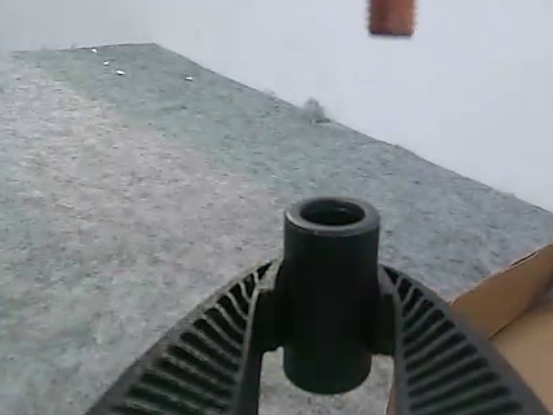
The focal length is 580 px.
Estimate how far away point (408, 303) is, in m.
0.11
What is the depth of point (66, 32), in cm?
79.1
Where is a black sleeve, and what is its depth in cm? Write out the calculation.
Pixel: (328, 290)
Opposite edges: (325, 196), (329, 393)
Size in pixels = √((329 - 325)² + (393 - 196)²) = 197 px
True size ≈ 4.0 cm
Distance from the camera = focal length · true size / size in pixels = 580 · 4.0 / 197 = 11.8 cm
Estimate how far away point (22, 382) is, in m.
0.23
